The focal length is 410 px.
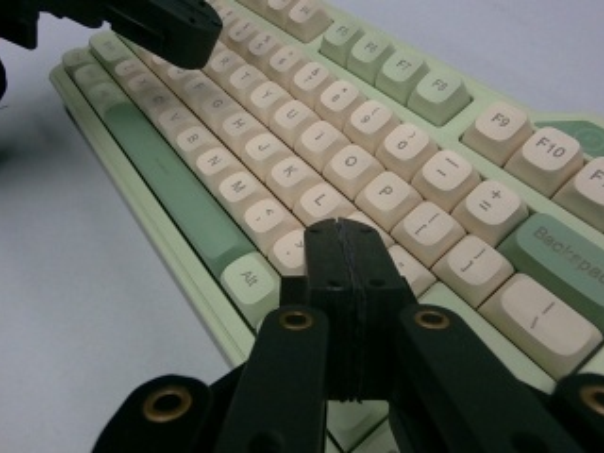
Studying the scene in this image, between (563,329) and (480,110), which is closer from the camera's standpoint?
(563,329)

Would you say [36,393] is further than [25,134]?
No

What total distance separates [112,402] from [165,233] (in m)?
0.07

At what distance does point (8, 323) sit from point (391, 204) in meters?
0.17

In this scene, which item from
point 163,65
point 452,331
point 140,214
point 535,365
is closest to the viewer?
point 452,331

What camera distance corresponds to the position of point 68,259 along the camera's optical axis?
194 millimetres

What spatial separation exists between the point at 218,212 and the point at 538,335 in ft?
0.37

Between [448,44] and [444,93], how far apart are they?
92 millimetres

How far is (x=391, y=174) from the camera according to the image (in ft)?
0.48

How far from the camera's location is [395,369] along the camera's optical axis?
0.235 feet

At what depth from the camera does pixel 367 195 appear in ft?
0.48

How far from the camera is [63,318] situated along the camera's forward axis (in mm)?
177

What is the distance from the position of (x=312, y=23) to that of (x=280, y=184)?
0.10 metres

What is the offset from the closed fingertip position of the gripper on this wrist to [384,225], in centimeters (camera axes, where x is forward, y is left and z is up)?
(3.0, -2.0, 0.7)

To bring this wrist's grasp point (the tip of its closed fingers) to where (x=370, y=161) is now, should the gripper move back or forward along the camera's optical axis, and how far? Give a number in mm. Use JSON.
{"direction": "forward", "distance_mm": 40}

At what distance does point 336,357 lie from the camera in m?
0.07

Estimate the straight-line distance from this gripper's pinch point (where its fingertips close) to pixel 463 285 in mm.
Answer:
43

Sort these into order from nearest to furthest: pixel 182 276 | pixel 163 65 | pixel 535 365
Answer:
pixel 535 365 < pixel 182 276 < pixel 163 65

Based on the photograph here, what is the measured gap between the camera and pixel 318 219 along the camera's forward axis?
14.6 centimetres

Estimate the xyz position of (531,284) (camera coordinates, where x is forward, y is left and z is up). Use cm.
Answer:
(11.7, -6.6, -1.7)

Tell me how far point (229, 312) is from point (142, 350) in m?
0.05

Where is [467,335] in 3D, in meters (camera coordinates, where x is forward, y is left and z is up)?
(0.063, -0.026, -0.017)

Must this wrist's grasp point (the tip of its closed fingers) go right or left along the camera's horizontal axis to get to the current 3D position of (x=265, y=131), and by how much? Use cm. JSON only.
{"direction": "left", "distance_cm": 2.4}

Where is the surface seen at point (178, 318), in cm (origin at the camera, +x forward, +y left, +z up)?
(16.7, 5.0, -3.7)

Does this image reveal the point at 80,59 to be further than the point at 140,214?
Yes

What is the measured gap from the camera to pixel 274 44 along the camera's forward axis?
19.7 cm

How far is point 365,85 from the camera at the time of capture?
17.8cm
